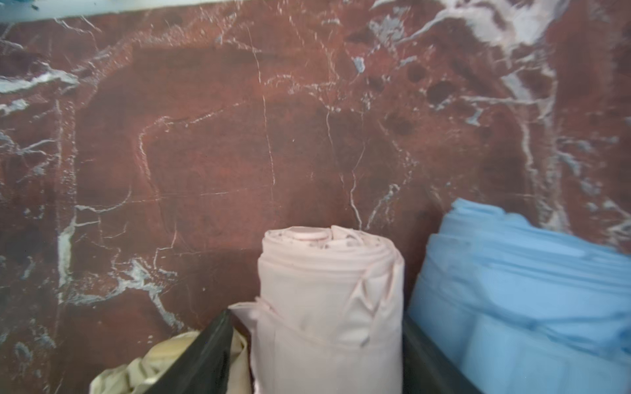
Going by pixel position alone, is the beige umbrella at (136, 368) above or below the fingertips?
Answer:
below
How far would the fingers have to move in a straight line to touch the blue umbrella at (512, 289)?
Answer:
approximately 2.9 inches
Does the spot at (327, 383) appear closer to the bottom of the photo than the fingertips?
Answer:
yes
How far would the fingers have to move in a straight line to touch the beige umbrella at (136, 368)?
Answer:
approximately 3.3 inches
